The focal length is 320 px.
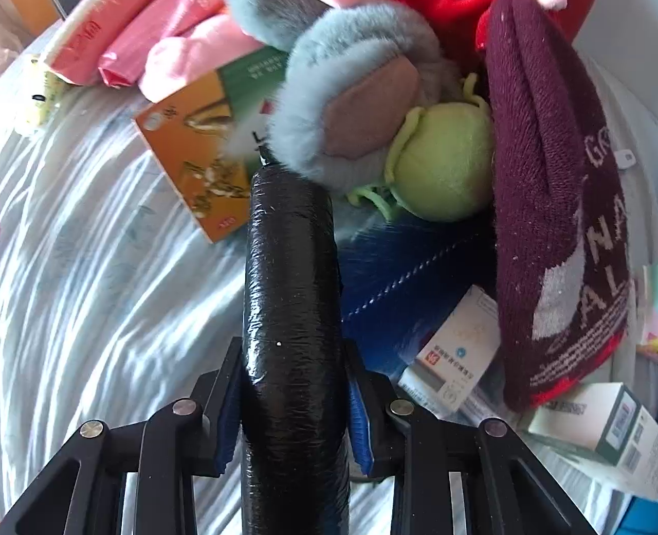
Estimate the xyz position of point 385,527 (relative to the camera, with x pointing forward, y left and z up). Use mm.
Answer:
(143, -39, -155)

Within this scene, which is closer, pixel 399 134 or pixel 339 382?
pixel 339 382

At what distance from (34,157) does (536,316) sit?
37.7cm

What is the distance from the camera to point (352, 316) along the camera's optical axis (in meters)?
0.161

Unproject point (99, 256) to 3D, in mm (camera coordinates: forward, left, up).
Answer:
(169, 148, 7)

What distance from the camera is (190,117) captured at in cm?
13.9

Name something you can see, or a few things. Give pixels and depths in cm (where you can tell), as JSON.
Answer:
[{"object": "grey plush", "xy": [351, 93], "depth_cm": 11.6}, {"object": "orange medicine box", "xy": [202, 155], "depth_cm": 14.9}, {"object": "maroon knit hat", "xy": [552, 170]}, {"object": "black plastic-wrapped roll", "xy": [292, 324], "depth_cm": 10.3}]

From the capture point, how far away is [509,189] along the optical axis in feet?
0.320

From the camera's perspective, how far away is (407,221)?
17.3 cm

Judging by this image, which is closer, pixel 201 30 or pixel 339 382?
pixel 339 382

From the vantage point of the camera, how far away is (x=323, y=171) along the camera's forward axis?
0.133 metres

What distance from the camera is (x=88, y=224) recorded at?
0.571 ft

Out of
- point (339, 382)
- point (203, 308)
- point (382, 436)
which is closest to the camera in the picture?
point (382, 436)

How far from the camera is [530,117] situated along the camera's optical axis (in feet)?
0.260

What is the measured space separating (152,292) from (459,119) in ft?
0.618

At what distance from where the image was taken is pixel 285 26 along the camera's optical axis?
0.128 metres

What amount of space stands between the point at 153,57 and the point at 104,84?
12.6 centimetres

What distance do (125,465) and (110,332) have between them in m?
0.129
